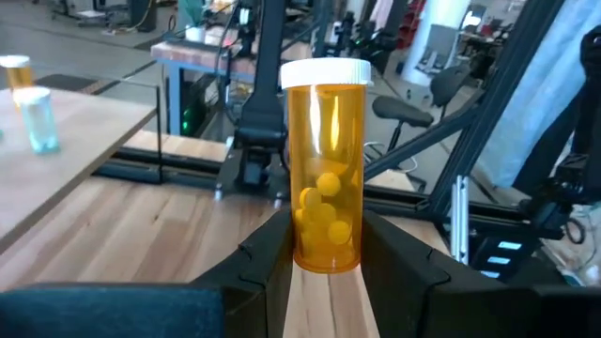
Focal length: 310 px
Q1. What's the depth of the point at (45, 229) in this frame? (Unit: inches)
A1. approx. 16.4 inches

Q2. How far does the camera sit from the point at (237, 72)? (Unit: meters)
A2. approx. 1.481 meters

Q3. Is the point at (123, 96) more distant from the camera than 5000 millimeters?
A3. no

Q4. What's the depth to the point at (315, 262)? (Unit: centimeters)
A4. approx. 9.6 centimeters

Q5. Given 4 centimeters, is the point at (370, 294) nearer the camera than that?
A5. no

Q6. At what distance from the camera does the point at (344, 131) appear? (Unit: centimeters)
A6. approx. 9.1 centimeters

